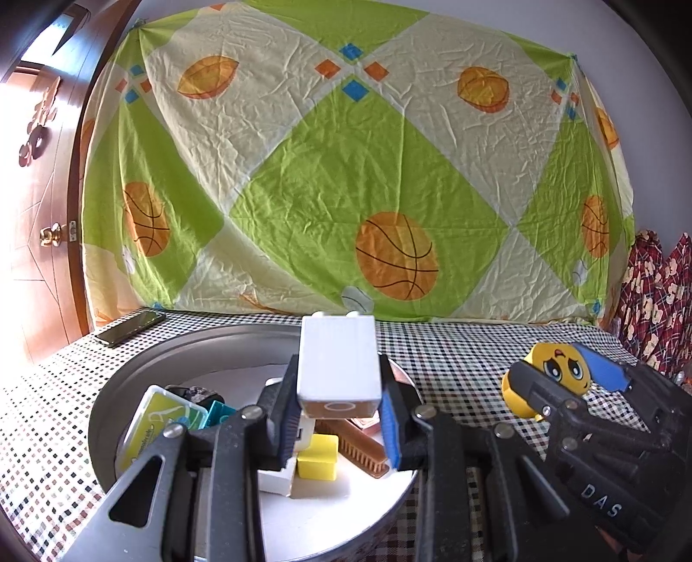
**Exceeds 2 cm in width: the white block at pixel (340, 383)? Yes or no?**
Yes.

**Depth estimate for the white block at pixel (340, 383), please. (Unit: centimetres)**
It's roughly 9.5 cm from the lens.

